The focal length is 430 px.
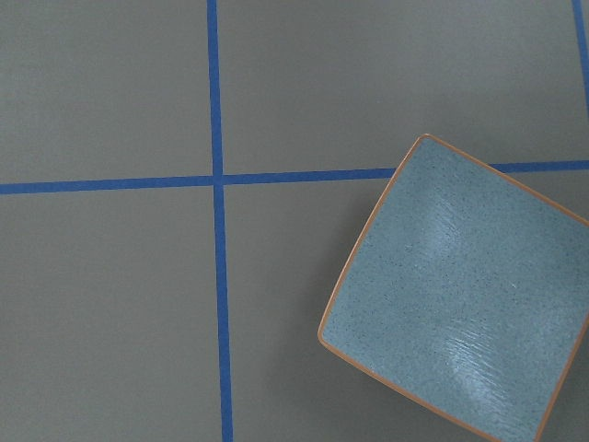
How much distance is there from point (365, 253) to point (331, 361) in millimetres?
121

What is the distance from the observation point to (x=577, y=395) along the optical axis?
0.427 m

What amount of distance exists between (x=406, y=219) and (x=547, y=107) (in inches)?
8.91

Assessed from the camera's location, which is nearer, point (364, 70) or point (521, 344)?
point (521, 344)

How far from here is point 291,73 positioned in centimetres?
44.6

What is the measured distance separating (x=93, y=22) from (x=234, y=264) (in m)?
0.289

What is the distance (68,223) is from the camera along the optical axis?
416mm

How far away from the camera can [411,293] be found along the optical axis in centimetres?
38.3

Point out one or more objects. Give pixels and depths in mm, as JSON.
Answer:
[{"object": "plate", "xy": [460, 304], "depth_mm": 385}]

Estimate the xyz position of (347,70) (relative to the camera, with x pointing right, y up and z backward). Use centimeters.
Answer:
(5.6, 16.1, -45.0)

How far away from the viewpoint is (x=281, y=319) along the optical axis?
1.375 ft

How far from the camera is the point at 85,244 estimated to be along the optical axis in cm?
41.4

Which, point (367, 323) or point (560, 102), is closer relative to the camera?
point (367, 323)

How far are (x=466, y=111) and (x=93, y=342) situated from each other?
442 mm

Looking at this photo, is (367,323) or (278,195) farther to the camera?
(278,195)

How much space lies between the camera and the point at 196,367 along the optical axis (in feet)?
1.342

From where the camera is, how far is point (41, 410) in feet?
1.300

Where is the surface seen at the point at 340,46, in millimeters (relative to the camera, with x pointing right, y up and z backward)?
(49, 187, -453)
